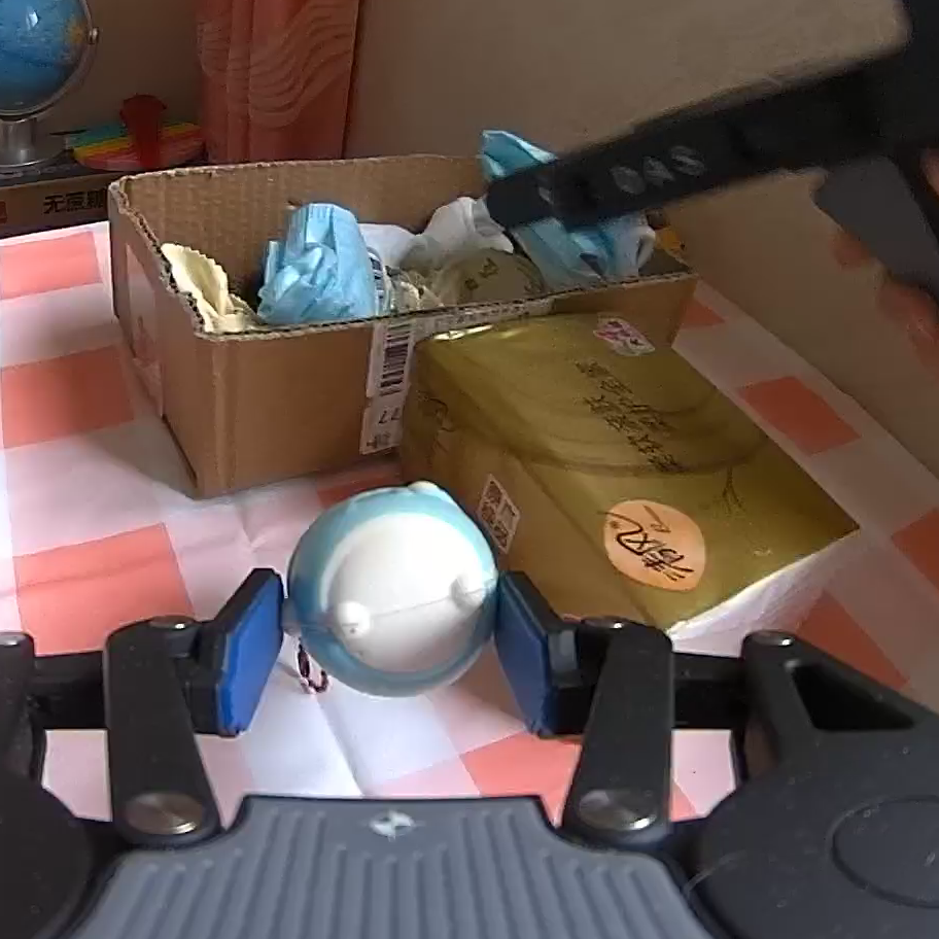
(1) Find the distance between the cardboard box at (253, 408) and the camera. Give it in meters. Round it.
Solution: 0.24
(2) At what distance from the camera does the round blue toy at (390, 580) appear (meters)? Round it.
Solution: 0.13
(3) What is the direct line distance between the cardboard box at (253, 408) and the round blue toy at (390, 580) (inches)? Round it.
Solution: 5
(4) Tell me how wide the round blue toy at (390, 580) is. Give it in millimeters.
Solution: 36
